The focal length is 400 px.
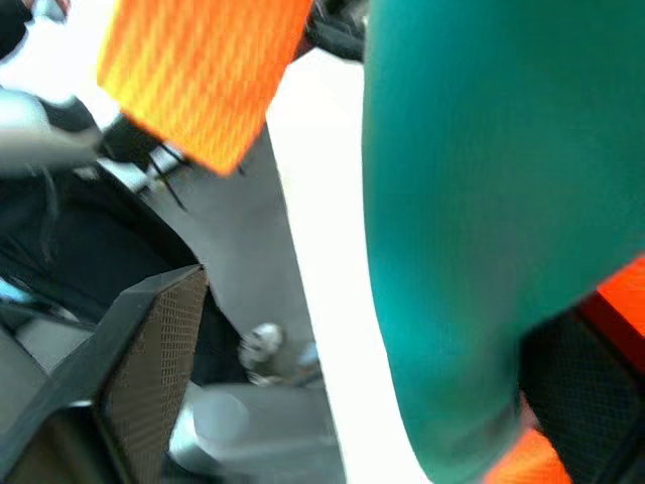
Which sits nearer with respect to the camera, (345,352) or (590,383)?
(590,383)

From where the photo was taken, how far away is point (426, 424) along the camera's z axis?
80 millimetres

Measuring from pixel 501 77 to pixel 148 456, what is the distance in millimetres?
77

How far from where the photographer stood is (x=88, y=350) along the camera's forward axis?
0.207ft

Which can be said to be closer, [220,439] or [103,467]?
[103,467]

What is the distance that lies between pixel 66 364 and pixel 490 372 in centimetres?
7.1

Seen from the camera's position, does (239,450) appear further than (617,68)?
Yes

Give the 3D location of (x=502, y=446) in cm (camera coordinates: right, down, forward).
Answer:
(4.1, 4.6, 8.8)

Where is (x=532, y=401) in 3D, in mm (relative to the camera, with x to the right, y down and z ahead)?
(42, 31, 77)

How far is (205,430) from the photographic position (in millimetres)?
383

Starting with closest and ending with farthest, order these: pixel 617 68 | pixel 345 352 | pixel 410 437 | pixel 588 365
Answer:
pixel 617 68 < pixel 588 365 < pixel 410 437 < pixel 345 352

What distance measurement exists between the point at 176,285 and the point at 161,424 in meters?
0.026

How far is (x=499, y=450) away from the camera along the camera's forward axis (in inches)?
3.48

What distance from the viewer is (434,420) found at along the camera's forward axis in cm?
7.9

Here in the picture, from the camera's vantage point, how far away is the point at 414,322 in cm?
6.5

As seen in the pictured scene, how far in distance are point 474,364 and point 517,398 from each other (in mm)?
23

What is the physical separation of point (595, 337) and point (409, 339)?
0.028 m

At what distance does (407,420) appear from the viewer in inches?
3.22

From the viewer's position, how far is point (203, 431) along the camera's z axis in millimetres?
381

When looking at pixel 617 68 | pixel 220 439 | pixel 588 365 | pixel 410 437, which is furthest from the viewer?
pixel 220 439

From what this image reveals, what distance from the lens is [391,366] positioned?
7.5 cm

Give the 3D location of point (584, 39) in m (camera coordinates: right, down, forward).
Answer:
(0.028, -0.021, 0.041)
